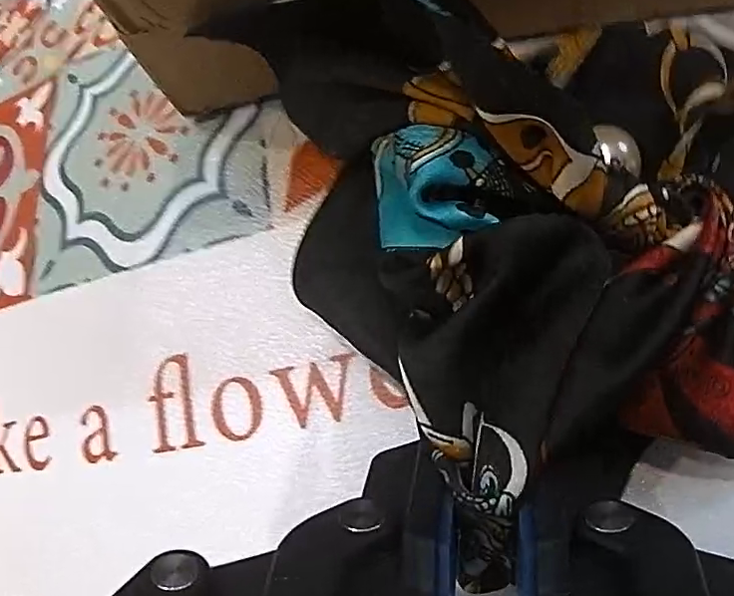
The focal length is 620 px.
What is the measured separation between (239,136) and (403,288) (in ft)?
0.325

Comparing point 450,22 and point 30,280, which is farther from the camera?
point 30,280

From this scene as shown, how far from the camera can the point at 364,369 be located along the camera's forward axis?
15.2 centimetres

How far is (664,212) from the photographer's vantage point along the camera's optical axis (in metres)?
0.107

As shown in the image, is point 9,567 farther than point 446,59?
Yes

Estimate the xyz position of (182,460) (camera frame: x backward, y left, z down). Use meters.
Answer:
(-0.157, 0.051, 0.044)

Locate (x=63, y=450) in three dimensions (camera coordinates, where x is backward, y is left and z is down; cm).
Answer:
(-16.7, 9.4, 4.7)

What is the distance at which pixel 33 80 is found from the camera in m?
0.228

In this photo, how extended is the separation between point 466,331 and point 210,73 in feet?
0.377

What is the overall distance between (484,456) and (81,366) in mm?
132

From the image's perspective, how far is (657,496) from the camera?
12.4 centimetres

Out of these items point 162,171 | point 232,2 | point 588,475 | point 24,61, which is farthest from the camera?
point 24,61

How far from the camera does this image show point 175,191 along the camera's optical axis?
18.5 cm

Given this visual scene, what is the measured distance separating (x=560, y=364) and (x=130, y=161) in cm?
15.8

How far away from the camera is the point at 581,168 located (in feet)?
0.355

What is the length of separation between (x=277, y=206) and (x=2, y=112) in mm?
157

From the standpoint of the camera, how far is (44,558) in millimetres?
158

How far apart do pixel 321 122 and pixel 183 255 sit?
6.5 centimetres

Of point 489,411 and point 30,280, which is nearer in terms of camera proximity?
point 489,411

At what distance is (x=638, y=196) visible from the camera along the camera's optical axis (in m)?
0.109

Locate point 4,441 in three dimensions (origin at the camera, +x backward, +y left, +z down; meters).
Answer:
(-0.174, 0.122, 0.049)

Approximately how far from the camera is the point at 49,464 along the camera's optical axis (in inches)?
6.57

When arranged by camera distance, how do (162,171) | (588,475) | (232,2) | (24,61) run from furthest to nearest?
(24,61) → (162,171) → (232,2) → (588,475)
